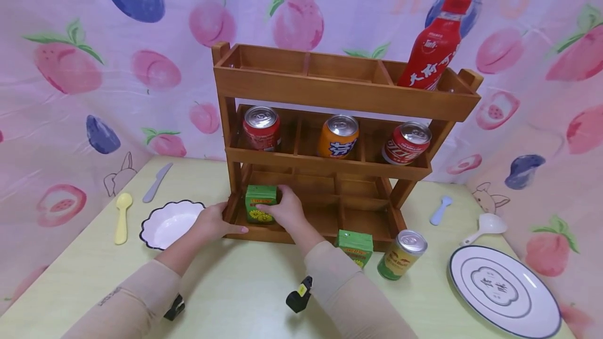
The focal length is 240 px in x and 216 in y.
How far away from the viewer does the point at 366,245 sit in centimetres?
45.1

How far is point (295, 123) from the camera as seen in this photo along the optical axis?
0.504 m

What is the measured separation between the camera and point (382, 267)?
19.79 inches

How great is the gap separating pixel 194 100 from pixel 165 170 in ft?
0.832

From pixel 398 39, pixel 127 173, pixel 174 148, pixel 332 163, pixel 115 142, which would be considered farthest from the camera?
pixel 174 148

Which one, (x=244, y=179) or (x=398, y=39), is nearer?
(x=398, y=39)

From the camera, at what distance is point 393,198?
618 millimetres

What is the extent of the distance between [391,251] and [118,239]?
1.851 feet

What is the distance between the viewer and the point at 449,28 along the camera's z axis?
1.045 ft

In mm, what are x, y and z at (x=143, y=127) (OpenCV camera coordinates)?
(-432, -129, 663)

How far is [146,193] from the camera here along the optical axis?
63.5 centimetres

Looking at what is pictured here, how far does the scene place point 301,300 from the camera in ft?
1.241

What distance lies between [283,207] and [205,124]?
0.372 meters

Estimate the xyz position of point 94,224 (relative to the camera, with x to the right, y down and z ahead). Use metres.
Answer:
(-0.467, 0.137, 0.550)

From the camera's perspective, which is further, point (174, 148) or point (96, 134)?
point (174, 148)

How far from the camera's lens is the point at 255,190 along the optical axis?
53.3cm

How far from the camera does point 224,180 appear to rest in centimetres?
72.7

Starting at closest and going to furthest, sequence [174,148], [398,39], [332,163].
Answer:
1. [332,163]
2. [398,39]
3. [174,148]

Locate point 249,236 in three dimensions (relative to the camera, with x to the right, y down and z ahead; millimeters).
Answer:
(-112, 161, 528)

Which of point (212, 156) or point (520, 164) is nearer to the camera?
point (520, 164)

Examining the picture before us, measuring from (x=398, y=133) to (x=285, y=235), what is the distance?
0.313 metres

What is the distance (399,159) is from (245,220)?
1.267 ft

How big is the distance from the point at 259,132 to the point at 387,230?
1.344ft
